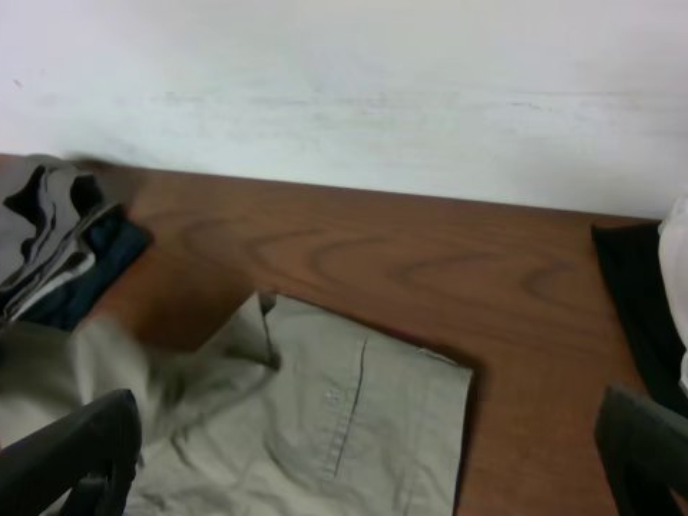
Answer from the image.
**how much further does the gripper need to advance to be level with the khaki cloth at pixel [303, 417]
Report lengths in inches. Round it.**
11 in

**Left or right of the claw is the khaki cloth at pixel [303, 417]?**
Left

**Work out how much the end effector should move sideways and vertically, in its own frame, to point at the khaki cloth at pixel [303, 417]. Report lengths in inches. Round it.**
Left by 2 in, then down by 10 in

